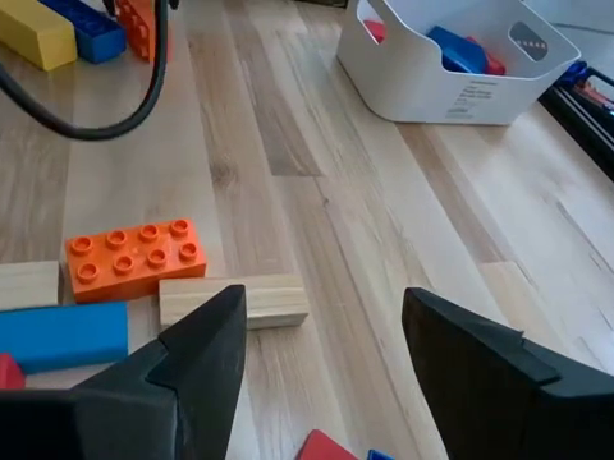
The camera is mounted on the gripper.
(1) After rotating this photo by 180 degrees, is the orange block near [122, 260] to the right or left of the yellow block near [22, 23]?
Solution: Left
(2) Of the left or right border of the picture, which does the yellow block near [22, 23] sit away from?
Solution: Right
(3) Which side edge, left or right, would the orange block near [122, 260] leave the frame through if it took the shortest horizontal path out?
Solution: Left
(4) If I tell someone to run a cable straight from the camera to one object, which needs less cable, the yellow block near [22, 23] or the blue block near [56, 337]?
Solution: The blue block
